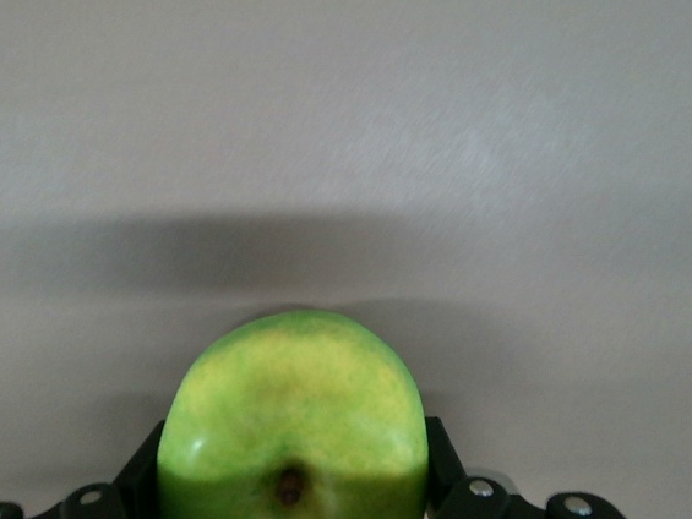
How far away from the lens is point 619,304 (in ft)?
0.583

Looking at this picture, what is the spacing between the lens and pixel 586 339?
179 mm

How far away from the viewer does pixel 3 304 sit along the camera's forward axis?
179 millimetres

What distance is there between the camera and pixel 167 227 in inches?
6.91

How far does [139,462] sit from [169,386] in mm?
61

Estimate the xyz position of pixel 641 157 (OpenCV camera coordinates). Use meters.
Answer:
(0.106, -0.037, 0.172)

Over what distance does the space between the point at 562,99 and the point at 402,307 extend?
9.4 centimetres

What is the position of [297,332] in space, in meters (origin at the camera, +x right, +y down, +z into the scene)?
(-0.013, 0.019, 0.124)

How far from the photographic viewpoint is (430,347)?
0.590 feet

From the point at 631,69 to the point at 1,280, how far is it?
246mm

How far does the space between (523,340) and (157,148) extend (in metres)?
0.154

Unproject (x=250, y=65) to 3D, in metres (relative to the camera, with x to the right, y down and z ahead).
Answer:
(-0.034, -0.070, 0.169)

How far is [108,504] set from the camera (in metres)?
0.104

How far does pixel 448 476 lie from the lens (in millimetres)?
119

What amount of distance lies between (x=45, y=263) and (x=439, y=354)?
0.154 m

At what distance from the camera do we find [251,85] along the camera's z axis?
170 mm

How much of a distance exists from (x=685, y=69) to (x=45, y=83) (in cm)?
22.9

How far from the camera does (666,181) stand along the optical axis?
173mm
